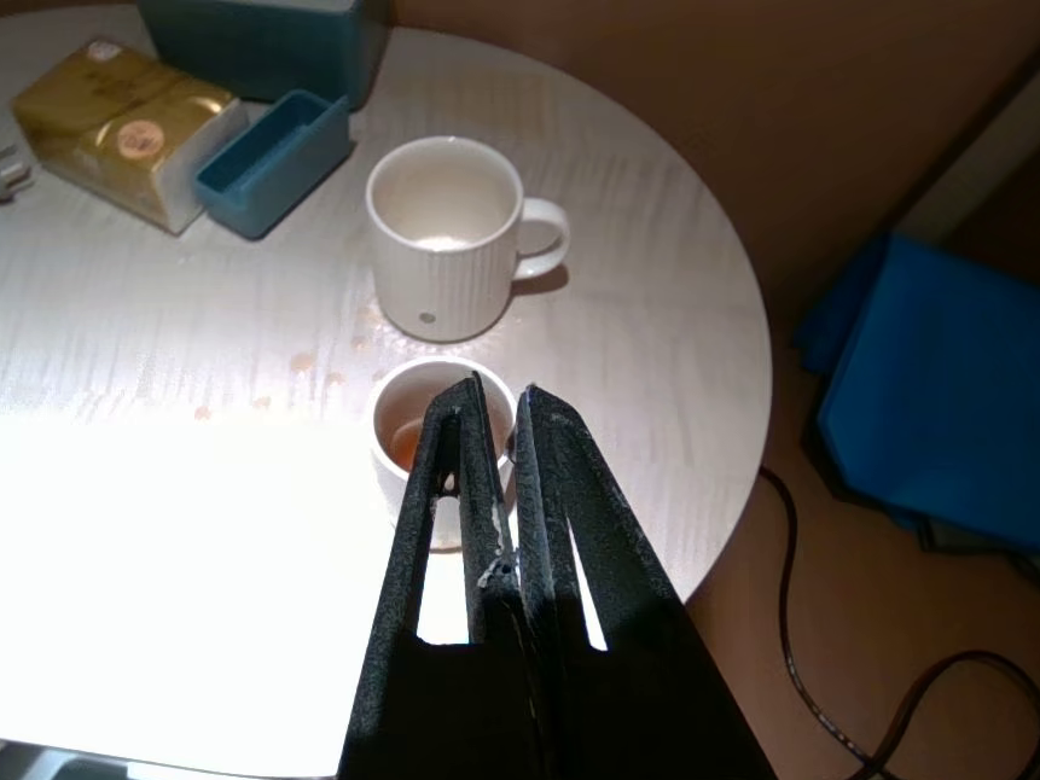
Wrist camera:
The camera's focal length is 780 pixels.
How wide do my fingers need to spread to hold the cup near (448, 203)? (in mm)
About 119 millimeters.
